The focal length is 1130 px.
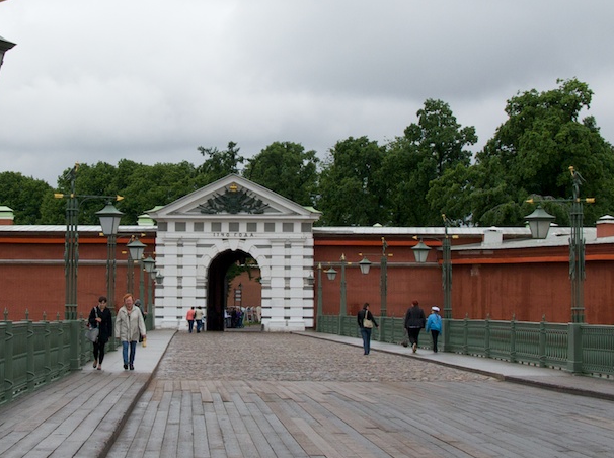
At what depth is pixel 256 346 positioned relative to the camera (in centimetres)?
4146

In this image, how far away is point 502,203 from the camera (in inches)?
2483

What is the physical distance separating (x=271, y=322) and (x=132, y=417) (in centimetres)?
4639

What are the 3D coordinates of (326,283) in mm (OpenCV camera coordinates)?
(1061, 2939, 61711)

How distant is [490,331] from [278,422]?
1615 cm

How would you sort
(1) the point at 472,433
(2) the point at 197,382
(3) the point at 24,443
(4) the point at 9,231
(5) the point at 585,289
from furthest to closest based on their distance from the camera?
(4) the point at 9,231
(5) the point at 585,289
(2) the point at 197,382
(1) the point at 472,433
(3) the point at 24,443

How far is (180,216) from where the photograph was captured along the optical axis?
6052cm

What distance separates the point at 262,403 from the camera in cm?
1744

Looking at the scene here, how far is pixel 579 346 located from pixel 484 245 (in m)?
30.4

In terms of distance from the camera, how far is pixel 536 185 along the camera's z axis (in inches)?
2505

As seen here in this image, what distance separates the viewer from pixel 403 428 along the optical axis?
13992mm

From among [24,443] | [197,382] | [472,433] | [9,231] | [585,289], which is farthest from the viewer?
[9,231]

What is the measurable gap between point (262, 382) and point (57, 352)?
4.10 metres

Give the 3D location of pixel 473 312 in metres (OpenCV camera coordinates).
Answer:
(8.01, 4.02, 55.27)

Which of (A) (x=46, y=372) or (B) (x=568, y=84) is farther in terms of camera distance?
(B) (x=568, y=84)

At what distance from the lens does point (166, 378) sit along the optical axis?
76.7 ft

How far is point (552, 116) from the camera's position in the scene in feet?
205

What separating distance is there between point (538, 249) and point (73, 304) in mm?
27009

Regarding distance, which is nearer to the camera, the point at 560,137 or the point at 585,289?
the point at 585,289

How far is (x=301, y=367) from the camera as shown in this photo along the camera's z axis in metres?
27.9

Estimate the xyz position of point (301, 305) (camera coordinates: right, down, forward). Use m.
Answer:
(-0.31, 4.11, 61.09)

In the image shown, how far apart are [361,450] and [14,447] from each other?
141 inches

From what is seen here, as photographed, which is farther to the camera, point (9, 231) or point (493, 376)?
point (9, 231)
